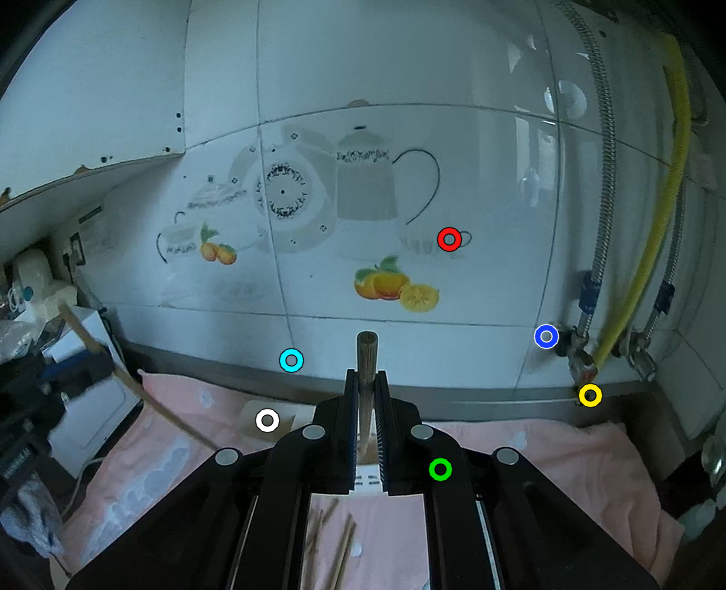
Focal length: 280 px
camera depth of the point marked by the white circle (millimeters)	342
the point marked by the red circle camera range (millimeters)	282
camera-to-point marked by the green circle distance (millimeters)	62
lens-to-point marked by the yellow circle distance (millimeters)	315
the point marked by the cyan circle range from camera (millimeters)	413
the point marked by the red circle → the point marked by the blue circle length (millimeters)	189
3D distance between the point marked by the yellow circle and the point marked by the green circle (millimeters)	433
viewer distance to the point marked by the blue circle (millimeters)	311
